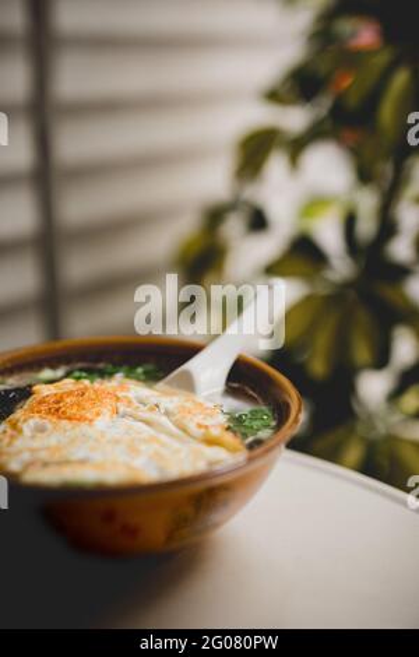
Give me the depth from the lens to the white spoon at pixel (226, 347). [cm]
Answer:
Roughly 57.7 centimetres from the viewpoint.
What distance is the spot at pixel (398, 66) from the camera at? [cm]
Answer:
Approximately 77.3 centimetres.
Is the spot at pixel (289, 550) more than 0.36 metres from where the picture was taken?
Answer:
Yep.
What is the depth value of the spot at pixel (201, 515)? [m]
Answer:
About 0.486 metres from the camera.
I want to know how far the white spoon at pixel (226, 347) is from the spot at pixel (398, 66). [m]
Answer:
Roughly 0.305 metres.
